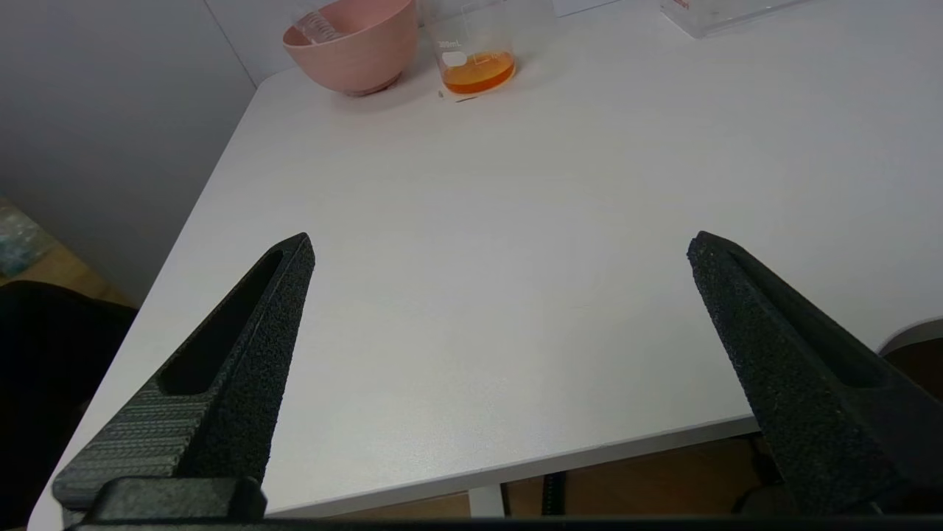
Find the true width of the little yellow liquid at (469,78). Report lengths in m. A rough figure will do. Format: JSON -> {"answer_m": 0.03}
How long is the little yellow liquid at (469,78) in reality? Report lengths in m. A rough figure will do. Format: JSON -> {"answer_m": 0.07}
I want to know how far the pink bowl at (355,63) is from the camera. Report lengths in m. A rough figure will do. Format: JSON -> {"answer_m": 0.47}
